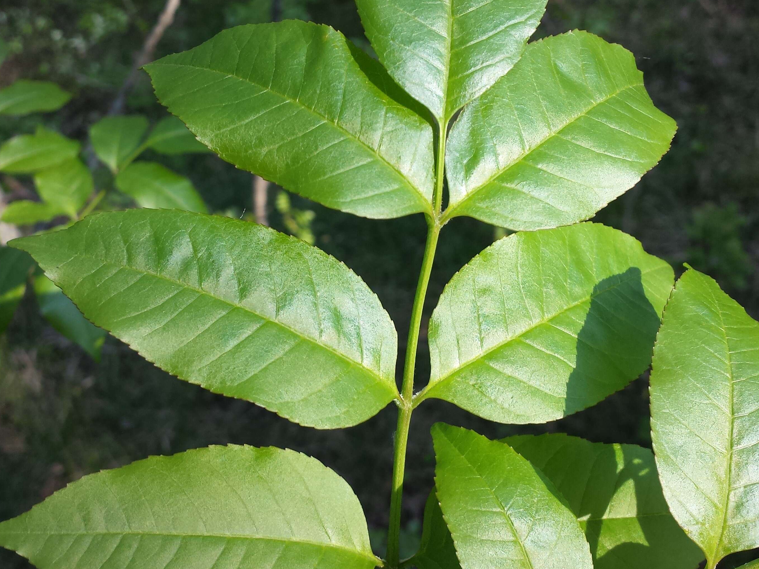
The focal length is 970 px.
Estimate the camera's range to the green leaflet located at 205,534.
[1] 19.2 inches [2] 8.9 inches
2
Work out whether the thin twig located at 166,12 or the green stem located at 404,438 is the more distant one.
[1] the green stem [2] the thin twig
2
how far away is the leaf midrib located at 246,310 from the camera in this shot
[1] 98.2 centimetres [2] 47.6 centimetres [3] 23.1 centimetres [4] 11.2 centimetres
3
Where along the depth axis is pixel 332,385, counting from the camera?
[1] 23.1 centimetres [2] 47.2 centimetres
1
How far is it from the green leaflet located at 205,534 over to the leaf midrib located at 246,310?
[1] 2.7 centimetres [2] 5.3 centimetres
2
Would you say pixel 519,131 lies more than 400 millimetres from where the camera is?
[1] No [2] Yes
1
